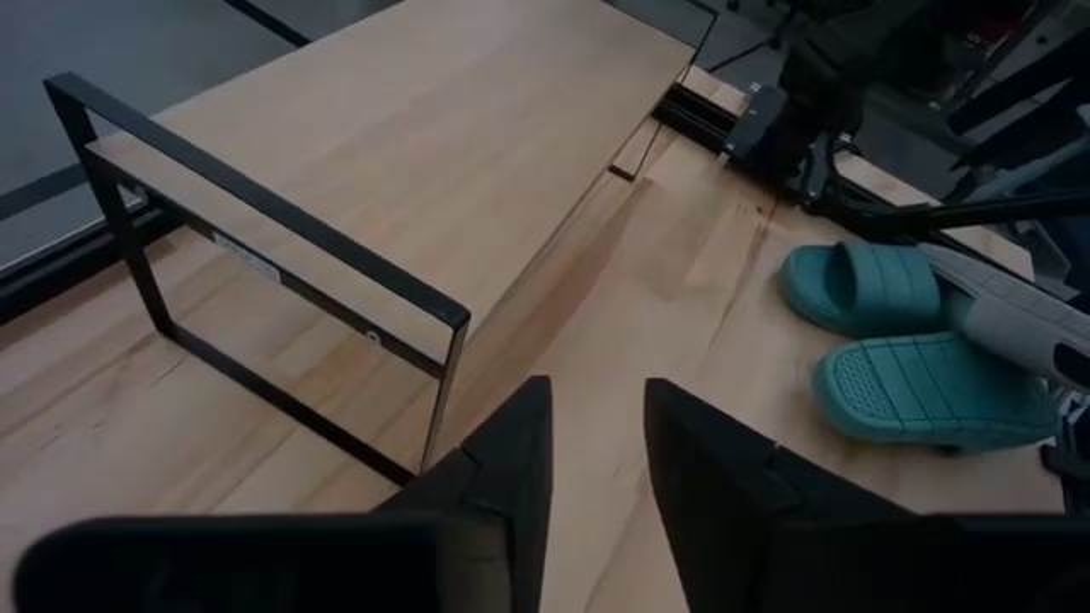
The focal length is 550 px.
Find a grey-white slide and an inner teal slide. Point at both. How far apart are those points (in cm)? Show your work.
Grey-white slide: at (1012, 317), depth ≈ 43.9 cm
Inner teal slide: at (860, 286), depth ≈ 51.3 cm
Offset in the image plane ≈ 8.6 cm
Depth offset = 51.3 - 43.9 = 7.4 cm
Distance = sqrt(offset in the image plane^2 + depth offset^2) = sqrt(8.6^2 + 7.4^2) = 11.3 cm
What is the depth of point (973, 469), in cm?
48.3
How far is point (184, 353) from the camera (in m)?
0.361
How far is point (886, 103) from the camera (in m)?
2.196
